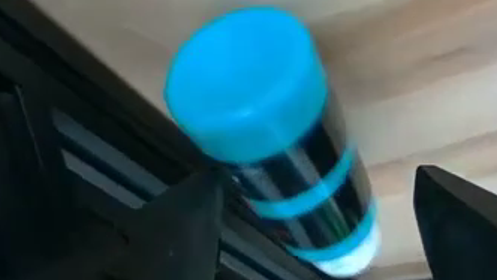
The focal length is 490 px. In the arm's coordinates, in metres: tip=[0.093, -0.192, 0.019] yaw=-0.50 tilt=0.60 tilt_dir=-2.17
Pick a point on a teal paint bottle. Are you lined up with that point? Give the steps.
Teal paint bottle: at (271, 162)
Where the gripper would land if lowered vertically: (323, 184)
Offset right in the image ≈ -0.011 m
Offset up in the image ≈ 0.016 m
Image right, in the arm's axes = (cos(yaw), sin(yaw)) = (cos(-0.50), sin(-0.50)) = (0.878, -0.479)
Image up, in the arm's axes = (-sin(yaw), cos(yaw)) = (0.479, 0.878)
Move = offset right × image right + offset up × image up = -0.011 × (0.878, -0.479) + 0.016 × (0.479, 0.878) = (-0.002, 0.019) m
Target = tip + move = (0.093, -0.192) + (-0.002, 0.019) = (0.091, -0.173) m
Distance to move = √((-0.002)² + 0.019²) = 0.019 m
Lined up (within 0.02 m)? 0.019 < 0.02, so yes
